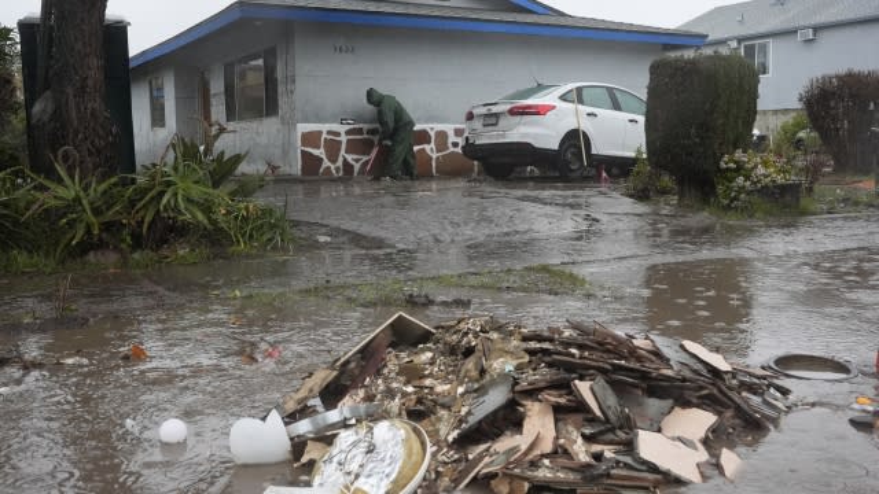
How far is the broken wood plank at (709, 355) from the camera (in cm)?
400.0
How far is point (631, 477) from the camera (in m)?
2.930
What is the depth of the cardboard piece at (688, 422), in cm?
340.6
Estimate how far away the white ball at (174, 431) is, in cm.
340.0
